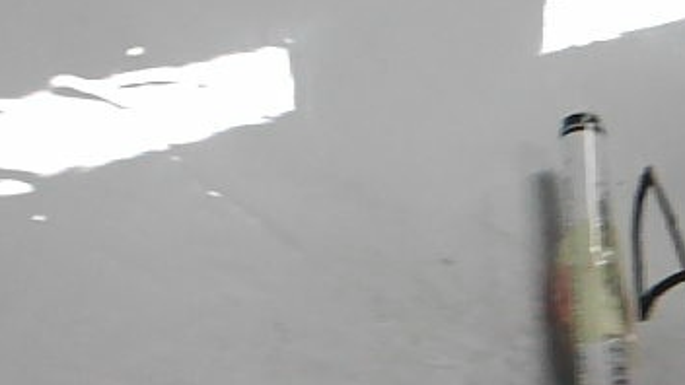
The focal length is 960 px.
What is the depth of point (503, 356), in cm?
28.6
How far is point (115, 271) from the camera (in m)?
0.236
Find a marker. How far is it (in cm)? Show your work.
Location: (588, 253)
Edge pixels: (568, 327), (632, 317)
Apparent size = sqrt((632 - 568)**2 + (327 - 317)**2) = 65 px
Real size ~ 1.9 cm
Distance from the camera = focal length * real size / apparent size = 960 * 1.9 / 65 = 28.1 cm
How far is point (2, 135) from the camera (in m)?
0.233
